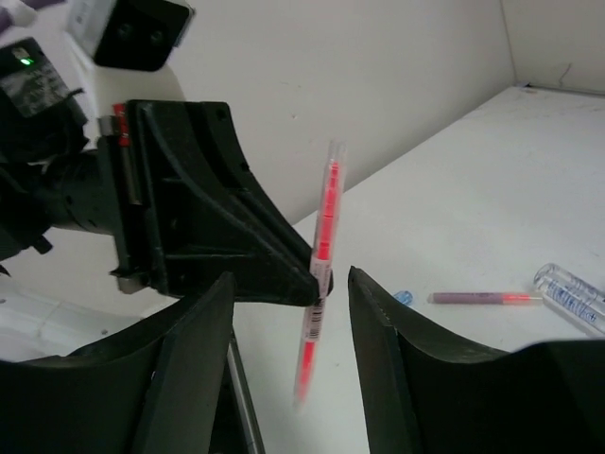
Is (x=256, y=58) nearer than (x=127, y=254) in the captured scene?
No

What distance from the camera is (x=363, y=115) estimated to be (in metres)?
0.71

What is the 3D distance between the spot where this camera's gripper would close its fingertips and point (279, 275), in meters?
0.03

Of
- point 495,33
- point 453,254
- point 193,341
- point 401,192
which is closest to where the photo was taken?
point 193,341

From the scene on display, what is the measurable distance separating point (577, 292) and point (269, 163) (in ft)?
1.64

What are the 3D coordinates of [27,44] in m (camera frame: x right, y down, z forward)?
(-0.153, -0.102, 0.204)

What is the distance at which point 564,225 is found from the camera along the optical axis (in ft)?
1.47

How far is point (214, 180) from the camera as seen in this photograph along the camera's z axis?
186 millimetres

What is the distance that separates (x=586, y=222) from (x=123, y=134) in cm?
49.7

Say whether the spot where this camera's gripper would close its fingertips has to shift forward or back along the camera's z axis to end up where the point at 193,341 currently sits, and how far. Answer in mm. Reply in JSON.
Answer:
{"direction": "back", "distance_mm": 57}

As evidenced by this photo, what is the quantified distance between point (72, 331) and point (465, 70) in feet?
2.61

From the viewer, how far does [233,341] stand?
0.56 meters

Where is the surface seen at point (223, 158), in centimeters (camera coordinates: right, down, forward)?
(-4.4, -3.8, 20.1)

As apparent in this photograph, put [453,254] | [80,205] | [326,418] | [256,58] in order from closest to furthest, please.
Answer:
1. [80,205]
2. [326,418]
3. [453,254]
4. [256,58]

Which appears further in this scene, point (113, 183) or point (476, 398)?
point (113, 183)

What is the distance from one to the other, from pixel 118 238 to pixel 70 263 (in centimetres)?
55.5

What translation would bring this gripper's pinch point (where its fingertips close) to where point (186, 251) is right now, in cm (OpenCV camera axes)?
(-5.6, -0.8, 4.5)

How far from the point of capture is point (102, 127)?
6.95 inches

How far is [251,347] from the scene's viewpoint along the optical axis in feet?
1.76

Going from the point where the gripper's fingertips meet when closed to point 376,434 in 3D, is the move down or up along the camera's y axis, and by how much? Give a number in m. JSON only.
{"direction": "down", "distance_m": 0.031}

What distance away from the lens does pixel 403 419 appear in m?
0.07

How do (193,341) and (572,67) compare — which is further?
(572,67)

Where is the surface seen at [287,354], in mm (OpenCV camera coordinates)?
(-22, 167, 499)

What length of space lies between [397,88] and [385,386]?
72.0cm

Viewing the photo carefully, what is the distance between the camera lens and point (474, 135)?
68.0cm

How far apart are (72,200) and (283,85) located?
0.49 metres

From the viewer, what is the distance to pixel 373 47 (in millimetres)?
664
